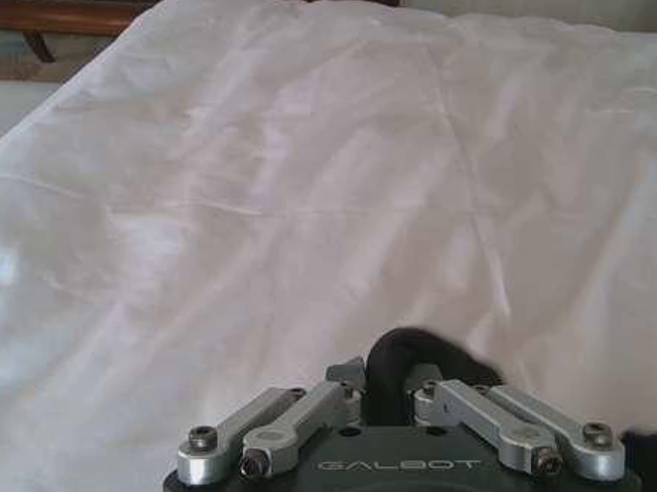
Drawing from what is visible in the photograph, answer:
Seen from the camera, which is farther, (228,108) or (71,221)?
(228,108)

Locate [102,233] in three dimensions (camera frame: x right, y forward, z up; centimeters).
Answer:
(-19.1, 50.8, 1.1)

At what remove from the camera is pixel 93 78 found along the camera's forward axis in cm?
73.8

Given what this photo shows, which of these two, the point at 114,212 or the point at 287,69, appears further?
the point at 287,69

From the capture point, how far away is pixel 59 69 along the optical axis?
2.416 meters

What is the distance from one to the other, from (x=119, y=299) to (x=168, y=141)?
258 millimetres

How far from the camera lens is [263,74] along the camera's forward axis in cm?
81.1

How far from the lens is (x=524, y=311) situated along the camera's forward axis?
1.469 feet

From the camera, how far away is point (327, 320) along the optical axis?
0.430 m

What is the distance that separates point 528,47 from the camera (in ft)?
3.238

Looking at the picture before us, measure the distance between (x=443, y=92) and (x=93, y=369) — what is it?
1.911 feet

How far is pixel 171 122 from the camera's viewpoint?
2.251 feet

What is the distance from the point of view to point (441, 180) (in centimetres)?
59.3

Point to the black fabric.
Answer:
[410,350]

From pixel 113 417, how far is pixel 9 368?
0.268 feet

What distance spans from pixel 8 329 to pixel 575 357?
39.1 cm

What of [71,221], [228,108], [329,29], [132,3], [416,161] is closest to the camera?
[71,221]

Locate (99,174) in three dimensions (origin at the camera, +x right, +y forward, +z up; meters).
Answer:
(-0.220, 0.575, 0.069)
